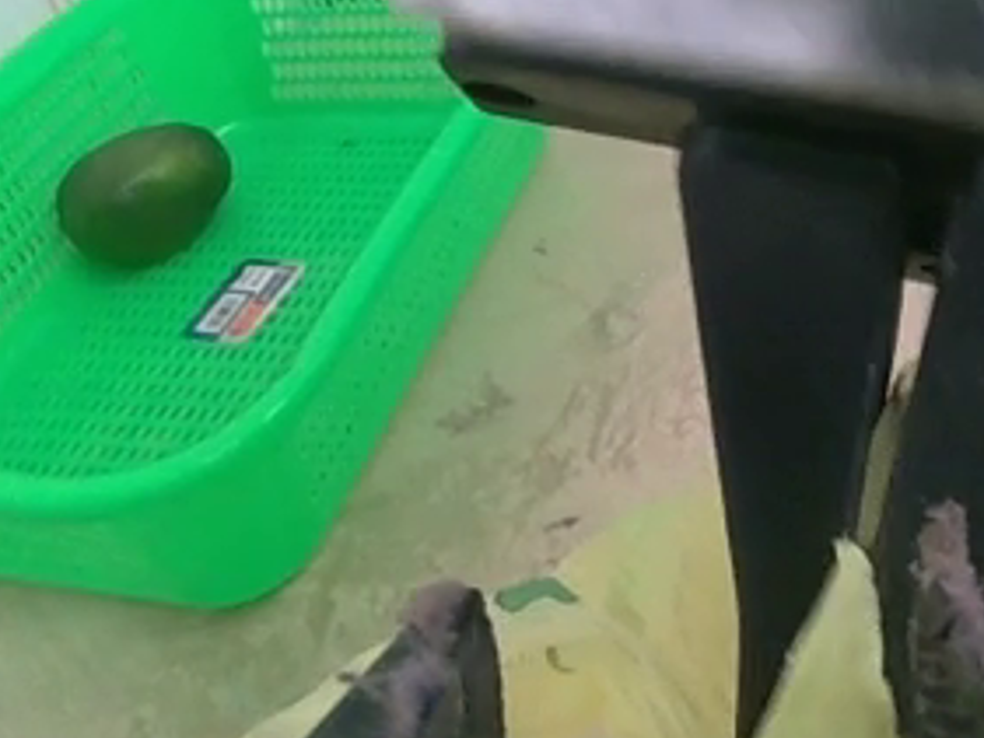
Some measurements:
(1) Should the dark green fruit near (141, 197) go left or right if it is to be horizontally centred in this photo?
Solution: right
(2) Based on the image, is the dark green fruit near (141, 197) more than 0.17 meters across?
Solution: no
